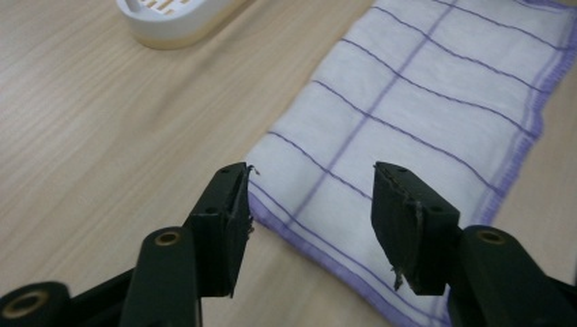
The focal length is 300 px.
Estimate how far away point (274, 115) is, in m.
0.193
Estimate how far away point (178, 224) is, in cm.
15.9
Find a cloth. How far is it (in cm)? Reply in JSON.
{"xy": [425, 94], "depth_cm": 20.4}
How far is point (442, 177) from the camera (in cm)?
17.5
